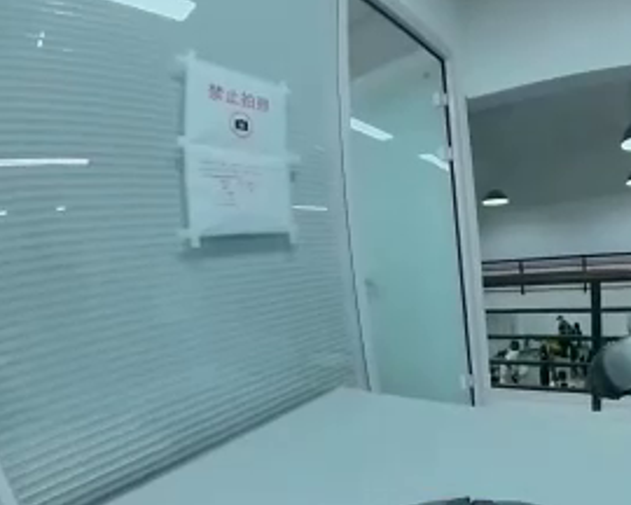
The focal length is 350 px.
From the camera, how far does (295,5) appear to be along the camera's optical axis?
3.884 feet

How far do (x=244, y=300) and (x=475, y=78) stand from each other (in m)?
1.920

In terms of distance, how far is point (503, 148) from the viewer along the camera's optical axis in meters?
3.840

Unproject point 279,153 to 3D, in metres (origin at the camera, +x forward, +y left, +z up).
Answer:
(1.107, 0.114, 0.291)

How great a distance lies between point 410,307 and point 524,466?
110.1 cm

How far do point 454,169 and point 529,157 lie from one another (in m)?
2.634

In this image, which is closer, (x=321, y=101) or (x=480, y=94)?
(x=321, y=101)

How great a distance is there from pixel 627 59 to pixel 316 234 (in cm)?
188.7

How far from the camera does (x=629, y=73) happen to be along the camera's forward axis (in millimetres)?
1378

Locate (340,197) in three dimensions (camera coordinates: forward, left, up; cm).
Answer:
(127.5, -8.0, 19.1)

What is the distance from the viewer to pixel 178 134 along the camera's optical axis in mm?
928

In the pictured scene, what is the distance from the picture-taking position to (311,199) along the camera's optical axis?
119.1 centimetres

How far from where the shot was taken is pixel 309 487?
1.882 ft

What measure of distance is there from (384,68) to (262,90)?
765mm

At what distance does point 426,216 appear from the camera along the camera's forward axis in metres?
1.709

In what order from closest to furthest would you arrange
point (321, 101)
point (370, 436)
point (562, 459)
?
point (562, 459) < point (370, 436) < point (321, 101)

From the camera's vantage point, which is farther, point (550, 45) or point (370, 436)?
point (550, 45)

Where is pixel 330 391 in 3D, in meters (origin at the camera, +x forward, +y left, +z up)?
(1.071, -0.028, -0.425)

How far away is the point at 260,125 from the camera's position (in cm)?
107.2

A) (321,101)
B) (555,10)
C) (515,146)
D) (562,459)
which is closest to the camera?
(562,459)

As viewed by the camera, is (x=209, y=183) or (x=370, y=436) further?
(x=209, y=183)

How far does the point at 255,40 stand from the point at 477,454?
1.246 meters

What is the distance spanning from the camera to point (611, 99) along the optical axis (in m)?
2.658
